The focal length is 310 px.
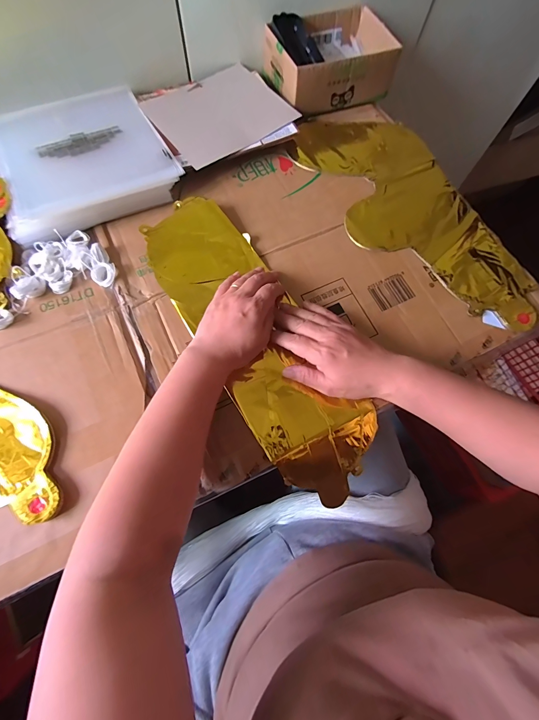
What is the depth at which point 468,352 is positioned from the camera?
0.401 m

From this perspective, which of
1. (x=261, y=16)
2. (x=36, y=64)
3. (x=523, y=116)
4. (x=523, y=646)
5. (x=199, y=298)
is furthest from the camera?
(x=523, y=116)

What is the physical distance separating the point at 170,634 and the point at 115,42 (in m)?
0.818

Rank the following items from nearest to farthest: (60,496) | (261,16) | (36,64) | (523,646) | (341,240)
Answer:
1. (523,646)
2. (60,496)
3. (341,240)
4. (36,64)
5. (261,16)

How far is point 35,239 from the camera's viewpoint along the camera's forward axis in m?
0.394

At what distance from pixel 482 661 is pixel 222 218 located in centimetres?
48.4

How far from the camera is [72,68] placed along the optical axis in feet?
1.729

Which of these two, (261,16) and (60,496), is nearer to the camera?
(60,496)

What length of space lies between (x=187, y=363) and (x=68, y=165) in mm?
355

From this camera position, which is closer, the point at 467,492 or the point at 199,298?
the point at 199,298

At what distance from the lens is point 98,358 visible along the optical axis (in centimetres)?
36.7

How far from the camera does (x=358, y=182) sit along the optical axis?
1.557 feet

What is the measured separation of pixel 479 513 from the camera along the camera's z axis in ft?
2.013

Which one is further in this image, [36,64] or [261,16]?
[261,16]

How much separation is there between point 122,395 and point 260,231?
0.282 metres

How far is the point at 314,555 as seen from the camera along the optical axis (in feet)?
1.231

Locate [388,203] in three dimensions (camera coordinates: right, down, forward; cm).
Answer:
(17.6, -23.0, 46.0)

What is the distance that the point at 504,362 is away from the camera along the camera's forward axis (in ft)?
2.692

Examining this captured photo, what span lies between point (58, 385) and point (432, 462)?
2.304ft

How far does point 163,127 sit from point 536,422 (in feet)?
1.966

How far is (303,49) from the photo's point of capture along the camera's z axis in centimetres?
50.4

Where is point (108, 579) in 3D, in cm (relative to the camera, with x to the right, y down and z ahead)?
(-10.2, 13.9, 19.8)

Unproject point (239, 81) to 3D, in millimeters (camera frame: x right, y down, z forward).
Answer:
(-49, -453, 510)
